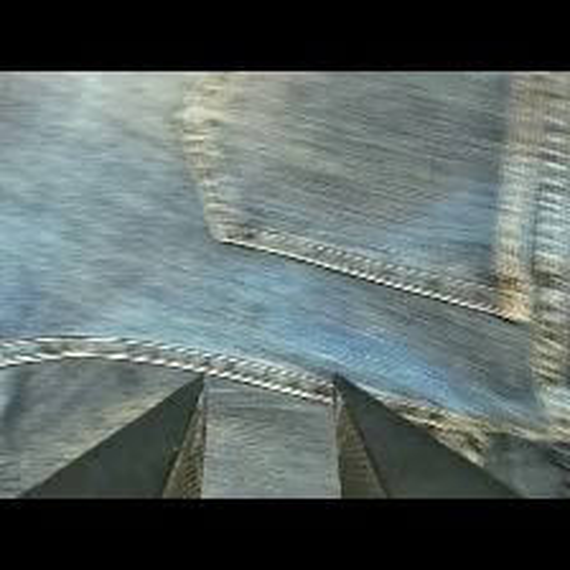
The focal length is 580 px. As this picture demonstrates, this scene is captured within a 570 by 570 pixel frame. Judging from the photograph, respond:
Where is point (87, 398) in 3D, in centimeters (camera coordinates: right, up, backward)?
(-8.9, -4.6, -32.5)

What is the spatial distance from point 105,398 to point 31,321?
5.8 centimetres

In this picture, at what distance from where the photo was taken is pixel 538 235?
28.5 centimetres

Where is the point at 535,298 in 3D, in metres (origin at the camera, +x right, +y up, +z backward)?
(0.142, 0.008, -0.290)

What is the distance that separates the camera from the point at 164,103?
0.300m

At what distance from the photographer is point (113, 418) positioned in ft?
1.066

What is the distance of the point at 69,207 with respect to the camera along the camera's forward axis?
1.024 feet

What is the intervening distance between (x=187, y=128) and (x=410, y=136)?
11.3 centimetres

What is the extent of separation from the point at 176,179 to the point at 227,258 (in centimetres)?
4.9

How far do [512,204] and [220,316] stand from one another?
0.156m

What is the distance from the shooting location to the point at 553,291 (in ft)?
0.945

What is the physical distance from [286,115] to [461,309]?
0.132m

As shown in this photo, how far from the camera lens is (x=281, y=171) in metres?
0.298

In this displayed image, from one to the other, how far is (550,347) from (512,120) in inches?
4.43

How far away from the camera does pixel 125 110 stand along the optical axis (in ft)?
0.996

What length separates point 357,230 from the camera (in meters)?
0.296

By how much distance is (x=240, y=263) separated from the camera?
0.306 metres

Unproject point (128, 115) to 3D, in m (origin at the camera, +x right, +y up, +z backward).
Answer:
(-0.062, 0.104, -0.304)
